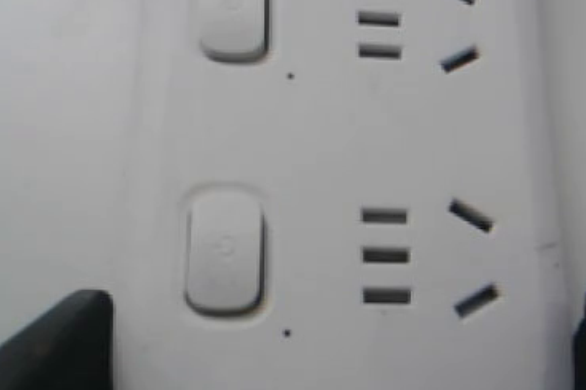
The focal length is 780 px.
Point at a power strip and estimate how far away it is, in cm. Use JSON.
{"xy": [339, 301], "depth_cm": 11.8}
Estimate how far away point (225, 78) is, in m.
0.128
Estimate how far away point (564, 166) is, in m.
0.164
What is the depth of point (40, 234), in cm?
14.4
